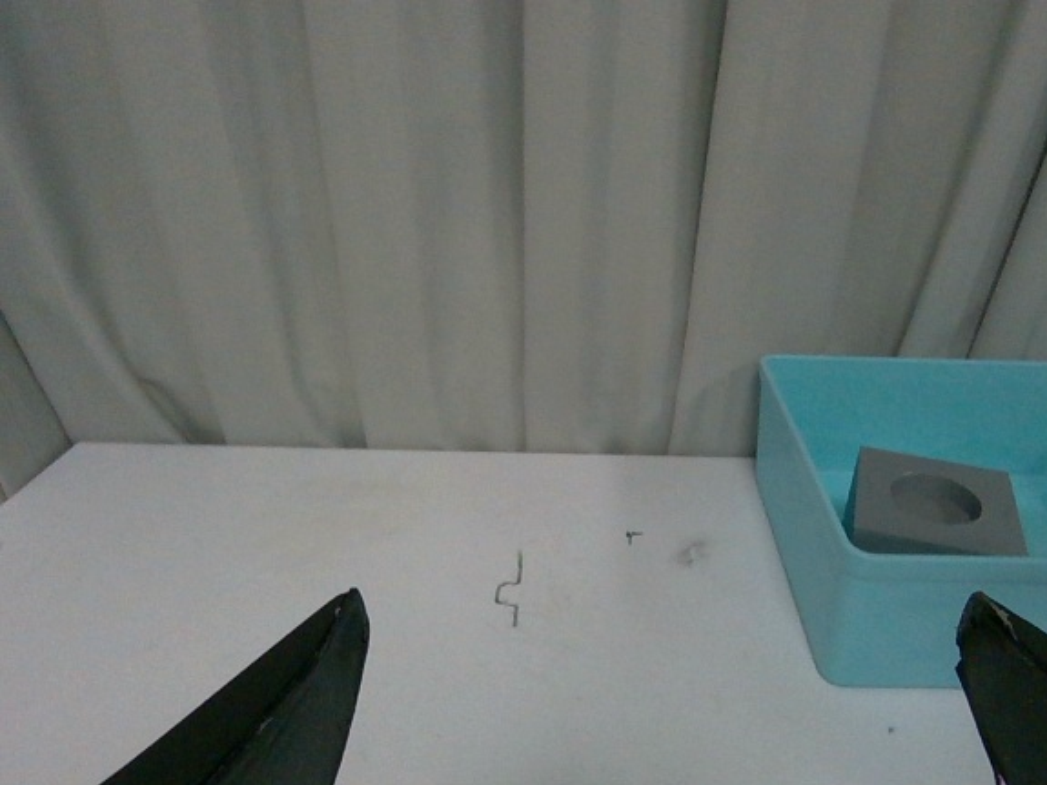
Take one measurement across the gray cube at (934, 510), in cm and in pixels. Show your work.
Physical span ≈ 9.2 cm
Edges: (849, 495), (1019, 525)
Span in pixels = sqrt((1019 - 849)^2 + (525 - 495)^2) = 173 px
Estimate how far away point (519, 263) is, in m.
0.514
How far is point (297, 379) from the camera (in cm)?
57.5
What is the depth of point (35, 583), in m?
0.477
